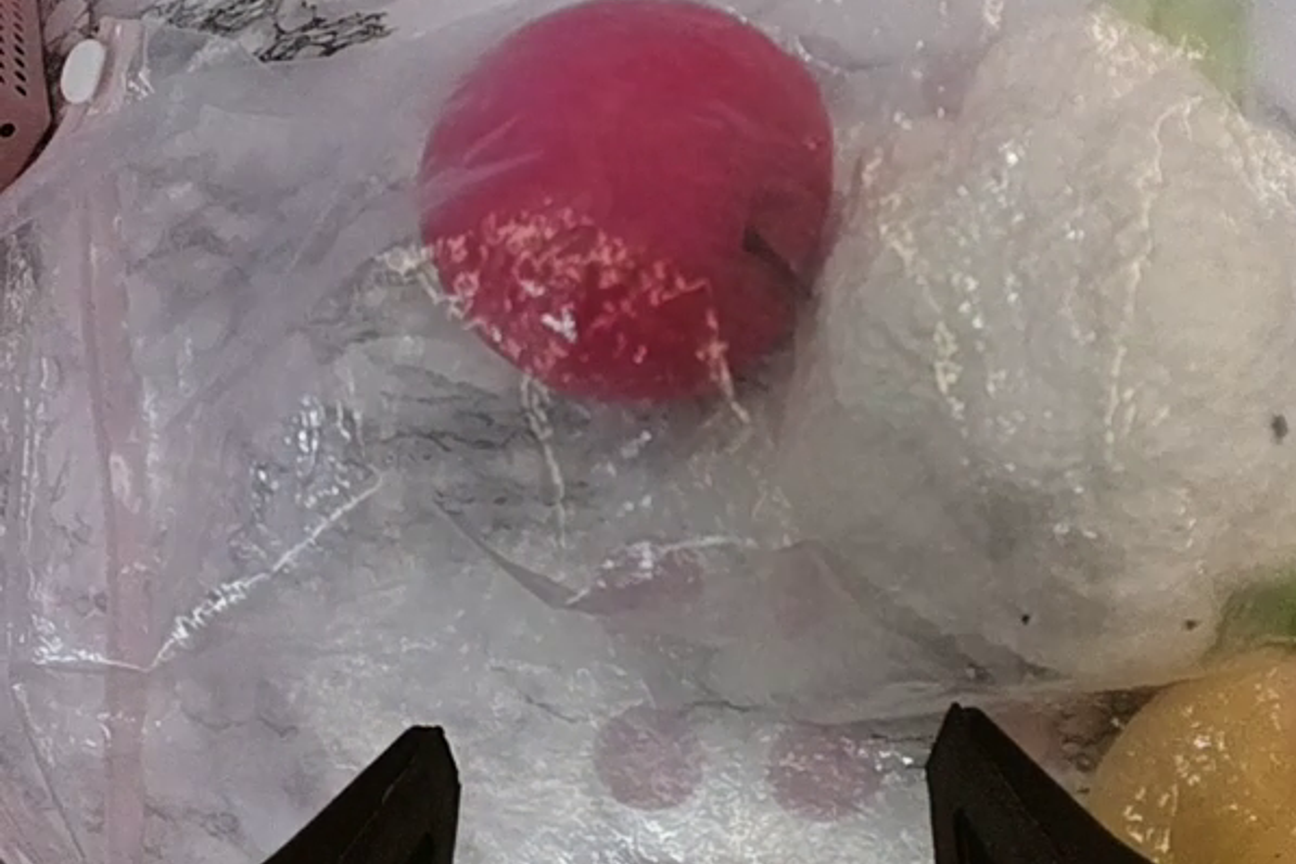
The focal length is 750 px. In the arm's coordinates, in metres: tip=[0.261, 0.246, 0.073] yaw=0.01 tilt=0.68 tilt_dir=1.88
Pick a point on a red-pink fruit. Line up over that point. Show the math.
Red-pink fruit: at (624, 174)
Where the gripper would land: (758, 670)
Gap right in the picture ~ -0.010 m
Gap up in the picture ~ 0.084 m
Picture right, in the arm's axes = (cos(yaw), sin(yaw)) = (cos(0.01), sin(0.01)) = (1.000, 0.010)
Picture up, in the arm's axes = (-sin(yaw), cos(yaw)) = (-0.010, 1.000)
Move = gap right * picture right + gap up * picture up = -0.010 * (1.000, 0.010) + 0.084 * (-0.010, 1.000) = (-0.011, 0.084) m
Target = tip + move = (0.261, 0.246) + (-0.011, 0.084) = (0.250, 0.330) m
Length of the move = sqrt((-0.011)**2 + 0.084**2) = 0.085 m
Already lined up (within 0.02 m)? 0.085 >= 0.02, so no
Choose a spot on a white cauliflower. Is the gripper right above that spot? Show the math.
White cauliflower: at (1088, 389)
Where the gripper would land: (758, 670)
Gap right in the picture ~ 0.053 m
Gap up in the picture ~ 0.048 m
Picture right, in the arm's axes = (cos(yaw), sin(yaw)) = (cos(0.01), sin(0.01)) = (1.000, 0.010)
Picture up, in the arm's axes = (-sin(yaw), cos(yaw)) = (-0.010, 1.000)
Move = gap right * picture right + gap up * picture up = 0.053 * (1.000, 0.010) + 0.048 * (-0.010, 1.000) = (0.053, 0.049) m
Target = tip + move = (0.261, 0.246) + (0.053, 0.049) = (0.314, 0.295) m
Length of the move = sqrt(0.053**2 + 0.049**2) = 0.072 m
Lined up (within 0.02 m)? 0.072 >= 0.02, so no
